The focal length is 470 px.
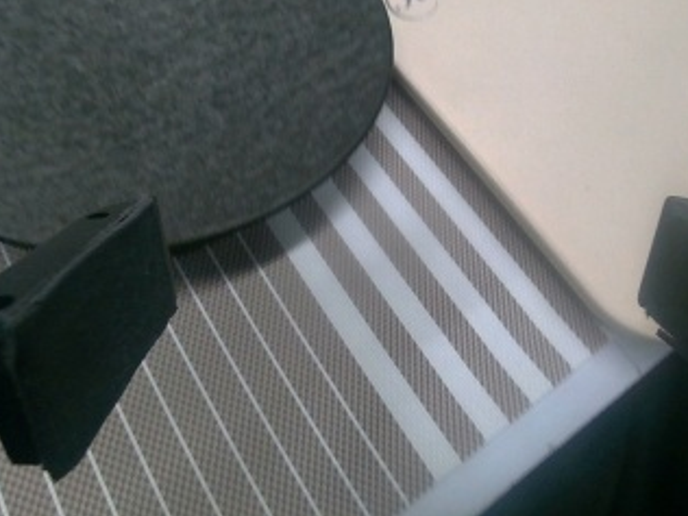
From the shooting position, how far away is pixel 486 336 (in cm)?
18.2

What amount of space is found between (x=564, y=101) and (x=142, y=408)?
0.232m

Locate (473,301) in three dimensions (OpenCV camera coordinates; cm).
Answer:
(5.2, 1.8, 18.7)

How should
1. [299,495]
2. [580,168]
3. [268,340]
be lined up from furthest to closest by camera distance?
[580,168] > [268,340] > [299,495]

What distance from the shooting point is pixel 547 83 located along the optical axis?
0.235 m

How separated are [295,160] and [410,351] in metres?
0.086

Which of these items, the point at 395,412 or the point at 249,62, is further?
the point at 249,62

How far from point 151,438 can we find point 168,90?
14.2cm

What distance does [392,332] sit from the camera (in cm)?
18.0

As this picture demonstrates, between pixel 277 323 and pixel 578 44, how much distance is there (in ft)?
0.719

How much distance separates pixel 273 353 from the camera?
17.4 centimetres

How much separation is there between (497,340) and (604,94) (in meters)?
0.149

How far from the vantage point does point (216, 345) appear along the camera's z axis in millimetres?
175

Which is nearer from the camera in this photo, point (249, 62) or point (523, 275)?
point (523, 275)

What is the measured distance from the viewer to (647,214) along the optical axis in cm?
20.7

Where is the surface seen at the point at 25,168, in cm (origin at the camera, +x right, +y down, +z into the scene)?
(-12.0, -3.4, 18.6)

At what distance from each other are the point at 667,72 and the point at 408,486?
0.251 meters

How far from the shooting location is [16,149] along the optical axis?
190mm

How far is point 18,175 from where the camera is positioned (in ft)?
0.605

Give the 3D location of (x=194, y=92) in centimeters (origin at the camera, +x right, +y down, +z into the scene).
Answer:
(-6.4, -7.2, 20.9)

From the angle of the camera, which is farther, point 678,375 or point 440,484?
point 678,375

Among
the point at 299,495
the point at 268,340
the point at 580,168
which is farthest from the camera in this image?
the point at 580,168

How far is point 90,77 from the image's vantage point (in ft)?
0.689
